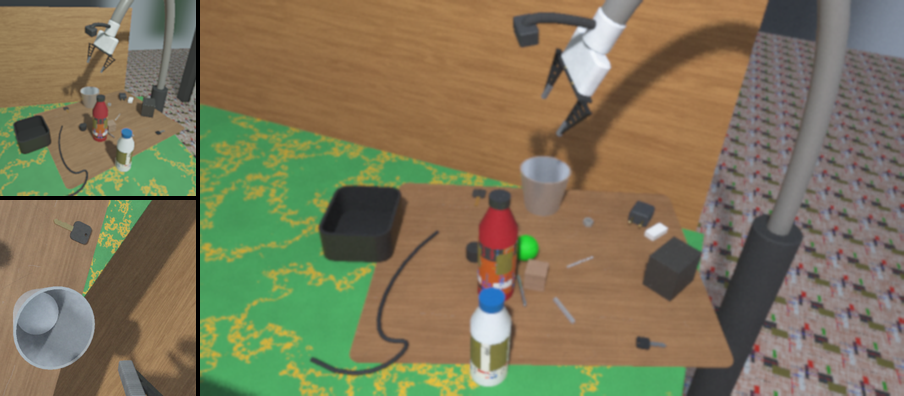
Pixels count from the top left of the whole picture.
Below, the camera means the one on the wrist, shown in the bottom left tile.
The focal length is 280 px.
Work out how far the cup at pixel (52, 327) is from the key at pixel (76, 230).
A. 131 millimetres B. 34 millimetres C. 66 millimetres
A
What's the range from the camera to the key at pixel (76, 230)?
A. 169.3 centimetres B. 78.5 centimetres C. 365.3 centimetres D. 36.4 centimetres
D
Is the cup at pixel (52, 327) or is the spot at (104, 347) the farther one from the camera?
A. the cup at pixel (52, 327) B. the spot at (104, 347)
B
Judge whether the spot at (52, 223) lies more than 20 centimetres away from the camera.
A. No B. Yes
B
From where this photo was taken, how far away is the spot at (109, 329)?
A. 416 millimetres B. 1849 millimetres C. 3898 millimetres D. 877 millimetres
D
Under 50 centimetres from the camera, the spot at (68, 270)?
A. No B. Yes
B
